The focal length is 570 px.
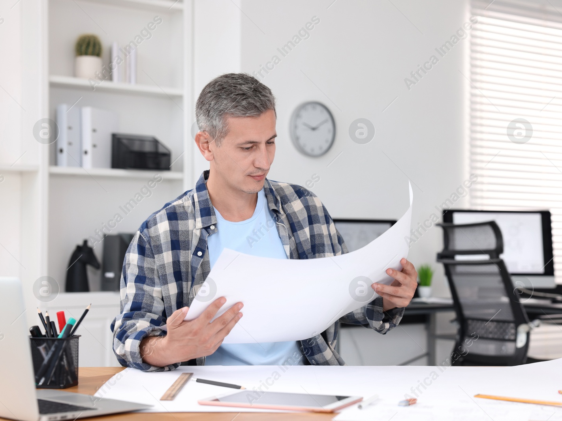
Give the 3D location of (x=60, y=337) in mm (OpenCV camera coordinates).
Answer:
(-403, 232, 1036)

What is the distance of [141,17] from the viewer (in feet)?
11.1

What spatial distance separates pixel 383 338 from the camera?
3515mm

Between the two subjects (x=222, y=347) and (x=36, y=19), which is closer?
(x=222, y=347)

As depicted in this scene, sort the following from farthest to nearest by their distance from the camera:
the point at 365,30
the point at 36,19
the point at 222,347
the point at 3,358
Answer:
the point at 365,30
the point at 36,19
the point at 222,347
the point at 3,358

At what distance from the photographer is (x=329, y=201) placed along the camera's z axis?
133 inches

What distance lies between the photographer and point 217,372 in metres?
1.12

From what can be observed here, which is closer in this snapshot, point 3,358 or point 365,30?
point 3,358

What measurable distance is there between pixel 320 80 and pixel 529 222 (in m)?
1.61

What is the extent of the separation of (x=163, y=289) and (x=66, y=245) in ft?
6.61

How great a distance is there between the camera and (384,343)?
3.52 m

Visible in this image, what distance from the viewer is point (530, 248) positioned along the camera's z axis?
3.58m

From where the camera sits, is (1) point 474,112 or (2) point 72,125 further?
(1) point 474,112

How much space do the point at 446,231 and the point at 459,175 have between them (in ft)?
3.70

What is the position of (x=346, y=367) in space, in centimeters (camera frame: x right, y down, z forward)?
(14, 33, 118)

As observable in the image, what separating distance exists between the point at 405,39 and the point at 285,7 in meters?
0.88

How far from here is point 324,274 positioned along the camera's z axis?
1.07 meters

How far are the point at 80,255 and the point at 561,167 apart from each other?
3.47 m

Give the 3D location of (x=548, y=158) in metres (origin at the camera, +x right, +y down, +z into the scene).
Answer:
(2.00, -0.39, 4.22)

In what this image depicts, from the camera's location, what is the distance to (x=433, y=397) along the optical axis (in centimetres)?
92

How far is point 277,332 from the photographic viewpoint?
1170 millimetres

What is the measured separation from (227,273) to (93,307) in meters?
2.18

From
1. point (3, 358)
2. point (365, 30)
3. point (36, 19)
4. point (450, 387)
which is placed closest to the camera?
point (3, 358)
